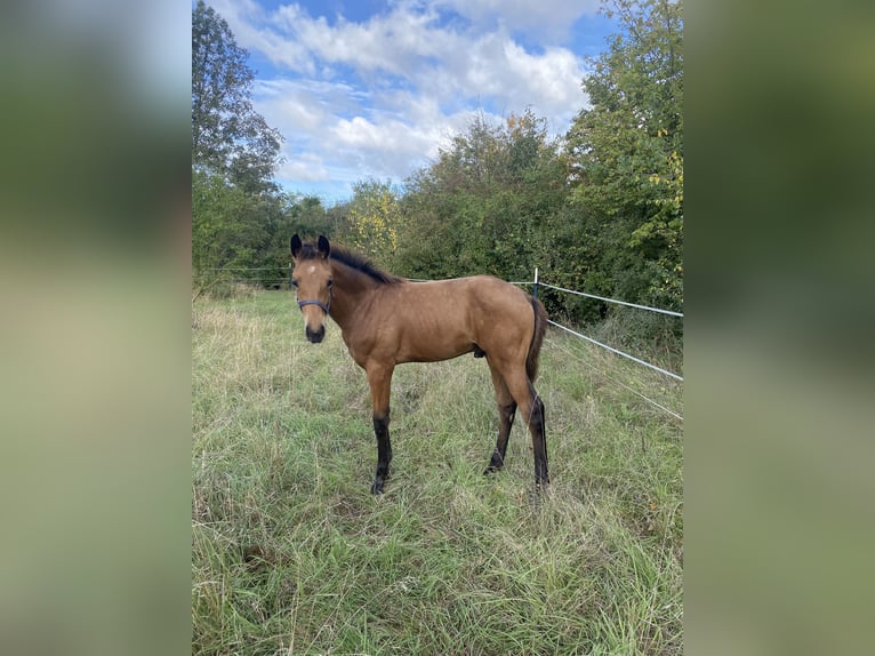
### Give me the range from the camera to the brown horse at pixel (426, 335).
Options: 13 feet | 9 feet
9 feet

